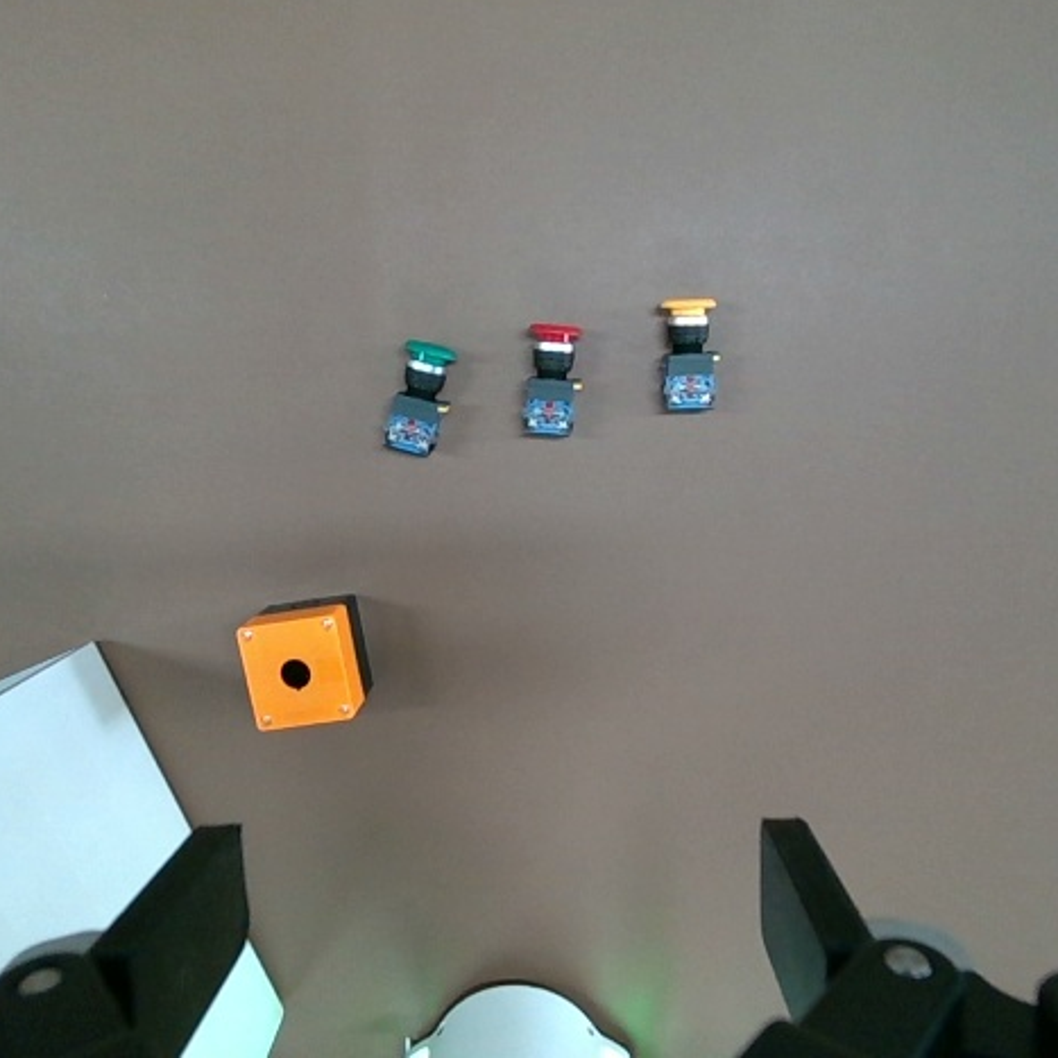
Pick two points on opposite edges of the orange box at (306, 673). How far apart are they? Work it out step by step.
True span ≈ 8.8 cm
Edges: (293, 604), (317, 724)
Span in the image = sqrt((317 - 293)^2 + (724 - 604)^2) = 122 px
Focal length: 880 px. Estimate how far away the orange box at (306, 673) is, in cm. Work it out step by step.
Depth = focal length * true span / span in the image = 880 * 8.8 / 122 = 63.5 cm
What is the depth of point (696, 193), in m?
0.622
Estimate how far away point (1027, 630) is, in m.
0.674
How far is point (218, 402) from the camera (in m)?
0.654
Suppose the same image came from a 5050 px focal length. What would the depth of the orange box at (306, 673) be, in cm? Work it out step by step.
Depth = focal length * true span / span in the image = 5050 * 8.8 / 122 = 364.3 cm
